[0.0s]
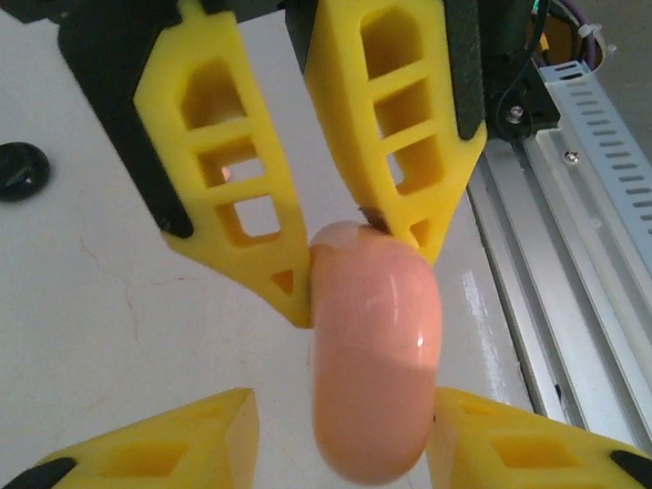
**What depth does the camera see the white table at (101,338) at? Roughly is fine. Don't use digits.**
twenty-six centimetres

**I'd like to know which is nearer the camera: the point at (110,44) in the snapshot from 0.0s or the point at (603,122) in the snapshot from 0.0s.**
the point at (110,44) in the snapshot from 0.0s

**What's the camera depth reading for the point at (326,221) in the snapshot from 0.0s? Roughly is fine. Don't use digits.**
twenty-nine centimetres

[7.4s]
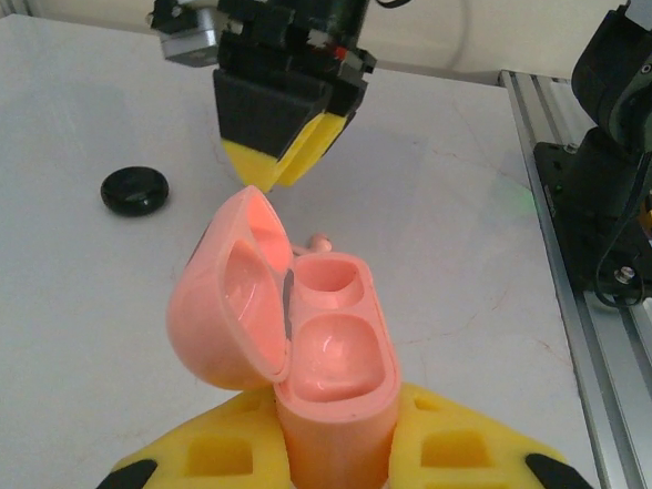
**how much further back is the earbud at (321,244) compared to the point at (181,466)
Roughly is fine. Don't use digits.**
twenty-five centimetres

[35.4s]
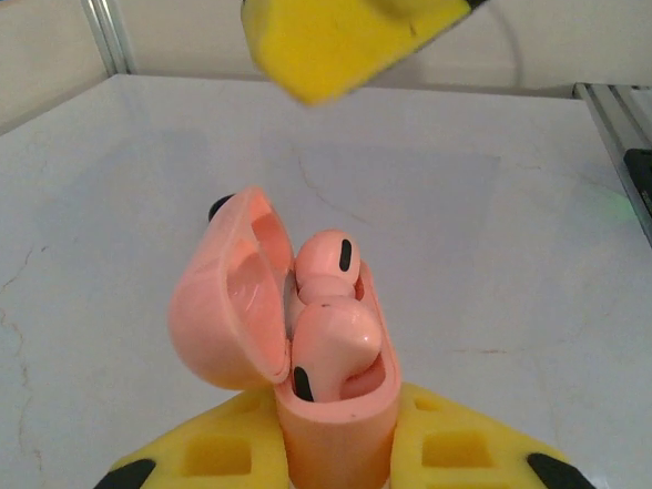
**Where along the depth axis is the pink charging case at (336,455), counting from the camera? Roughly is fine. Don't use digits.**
seven centimetres

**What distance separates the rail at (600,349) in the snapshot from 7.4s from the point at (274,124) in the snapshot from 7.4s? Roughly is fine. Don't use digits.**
twenty-five centimetres

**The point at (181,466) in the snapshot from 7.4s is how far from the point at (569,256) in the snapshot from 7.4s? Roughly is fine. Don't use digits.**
thirty-three centimetres

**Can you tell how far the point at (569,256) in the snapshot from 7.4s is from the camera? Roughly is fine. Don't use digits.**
thirty-two centimetres

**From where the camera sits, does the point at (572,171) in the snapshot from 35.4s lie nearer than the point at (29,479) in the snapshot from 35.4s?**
no

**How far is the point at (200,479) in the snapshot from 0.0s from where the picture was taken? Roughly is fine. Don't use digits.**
six centimetres

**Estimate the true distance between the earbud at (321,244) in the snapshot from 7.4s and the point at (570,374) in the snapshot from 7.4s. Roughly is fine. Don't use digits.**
eighteen centimetres

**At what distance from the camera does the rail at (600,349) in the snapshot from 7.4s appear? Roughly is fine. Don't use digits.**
twenty-seven centimetres

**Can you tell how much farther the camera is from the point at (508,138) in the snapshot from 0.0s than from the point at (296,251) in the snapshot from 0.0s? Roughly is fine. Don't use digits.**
twenty-three centimetres

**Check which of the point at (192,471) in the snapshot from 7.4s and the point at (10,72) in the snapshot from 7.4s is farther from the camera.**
the point at (10,72) in the snapshot from 7.4s

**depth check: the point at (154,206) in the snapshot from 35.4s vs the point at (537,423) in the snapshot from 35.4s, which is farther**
the point at (154,206) in the snapshot from 35.4s

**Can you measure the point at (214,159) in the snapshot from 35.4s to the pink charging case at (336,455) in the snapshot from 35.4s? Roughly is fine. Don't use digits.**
forty-four centimetres

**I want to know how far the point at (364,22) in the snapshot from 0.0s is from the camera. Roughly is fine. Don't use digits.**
seven centimetres

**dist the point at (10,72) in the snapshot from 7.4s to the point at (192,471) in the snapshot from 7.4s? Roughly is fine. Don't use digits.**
fifty-nine centimetres

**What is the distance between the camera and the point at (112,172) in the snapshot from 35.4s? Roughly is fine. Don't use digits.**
forty-six centimetres

